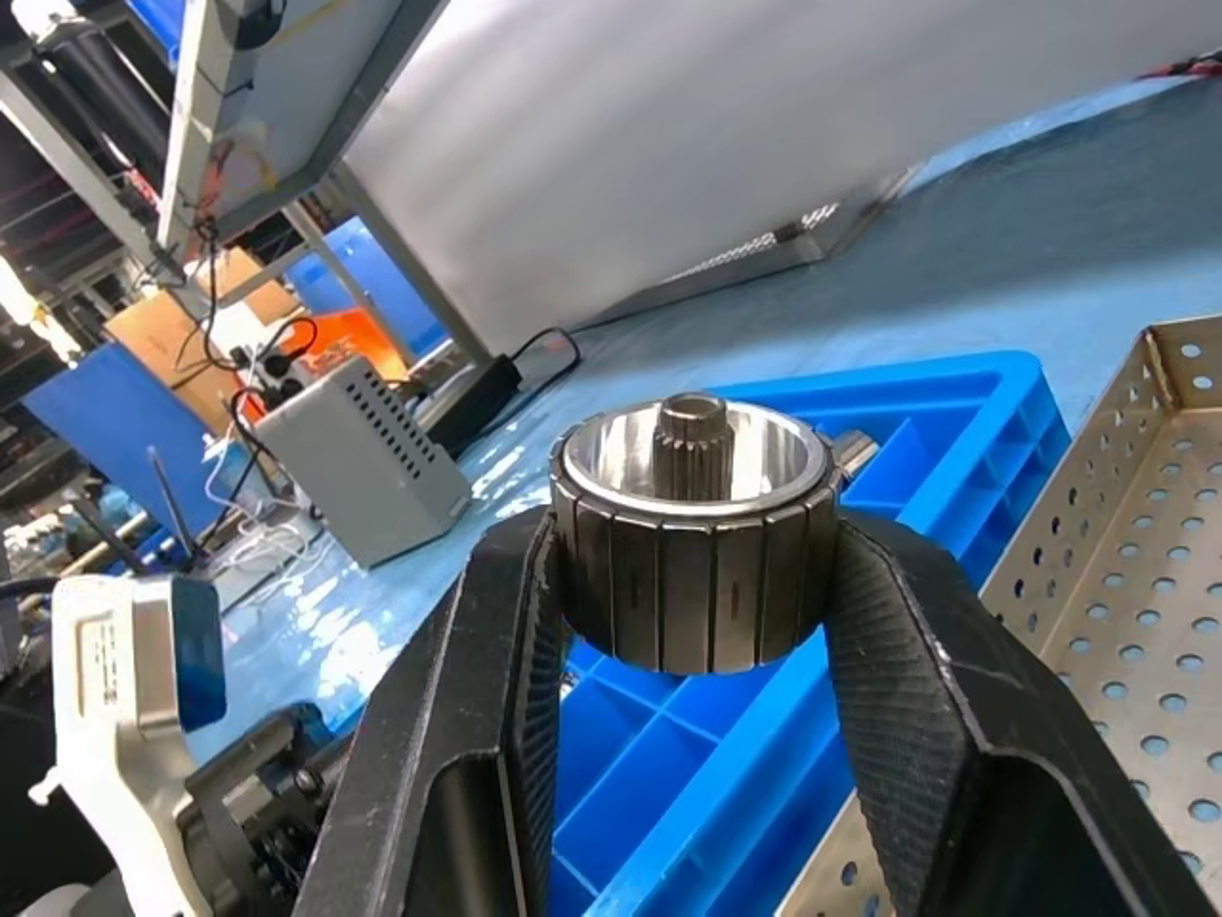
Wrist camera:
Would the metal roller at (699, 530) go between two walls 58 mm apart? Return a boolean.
true
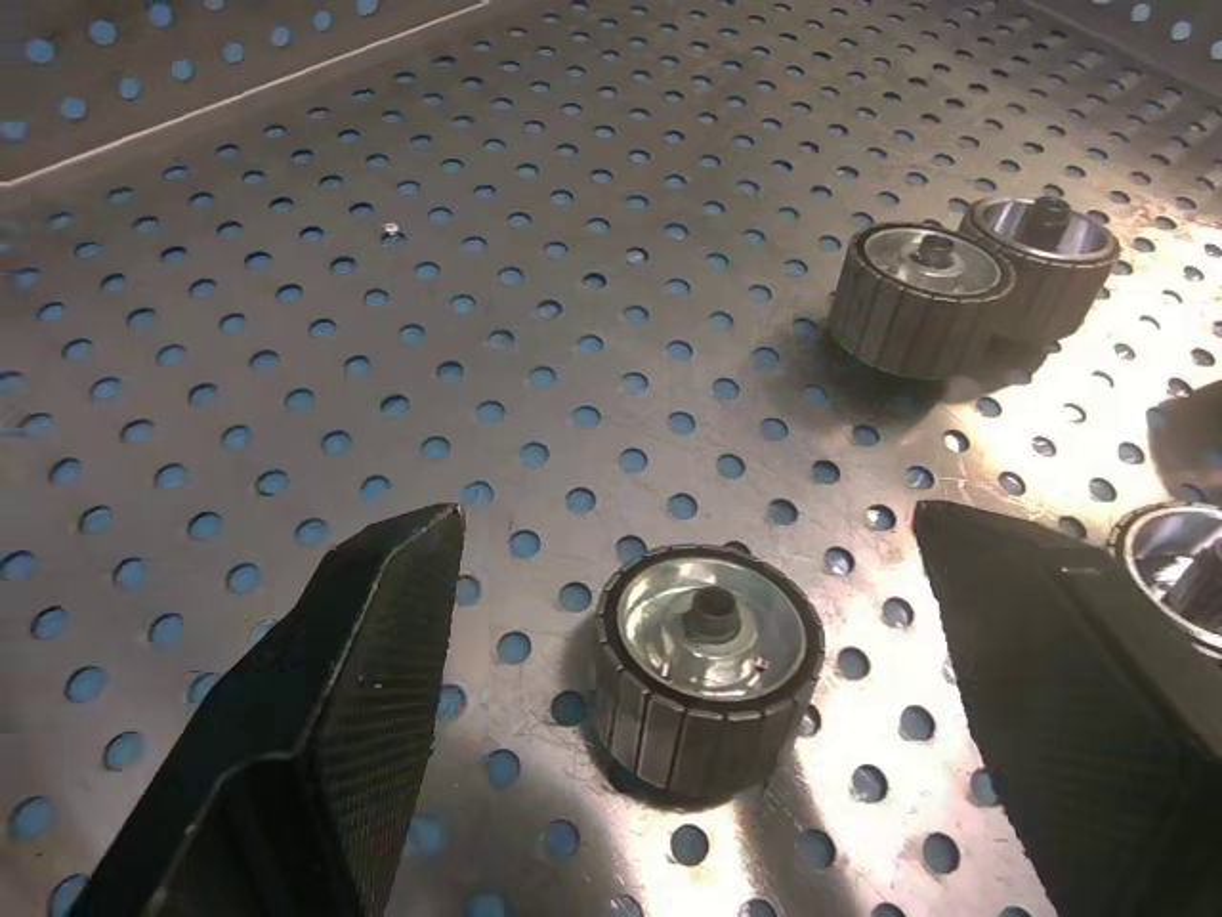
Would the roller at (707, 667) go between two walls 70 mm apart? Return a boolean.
true
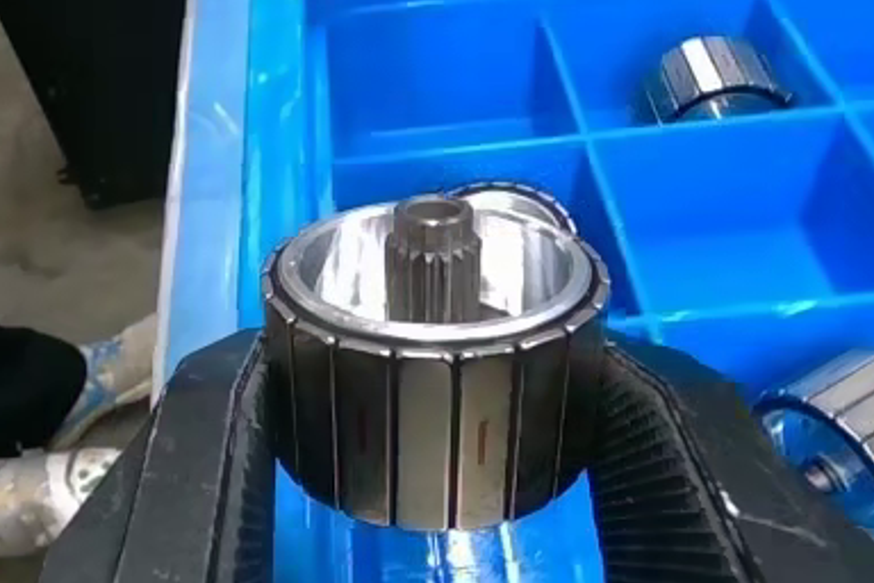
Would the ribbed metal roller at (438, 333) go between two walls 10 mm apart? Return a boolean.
false
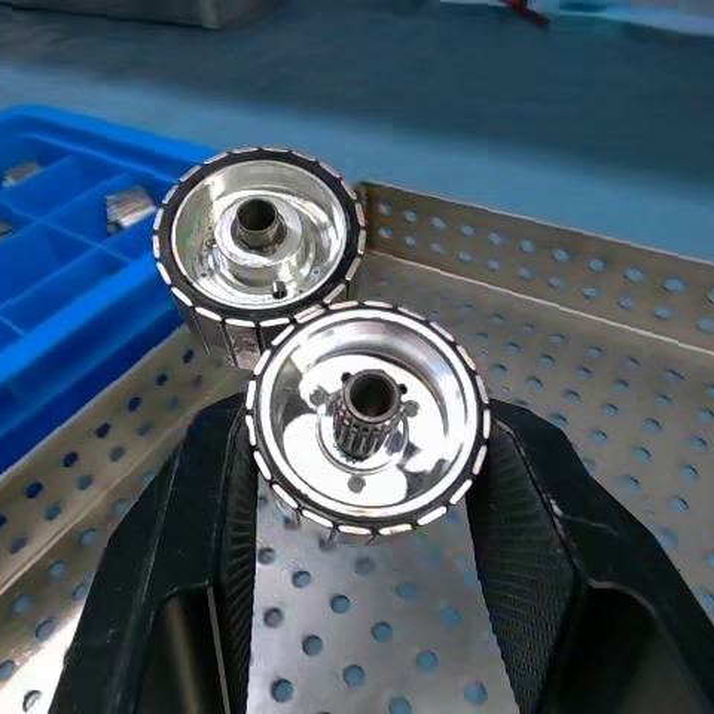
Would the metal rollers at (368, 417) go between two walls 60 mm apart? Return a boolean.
true
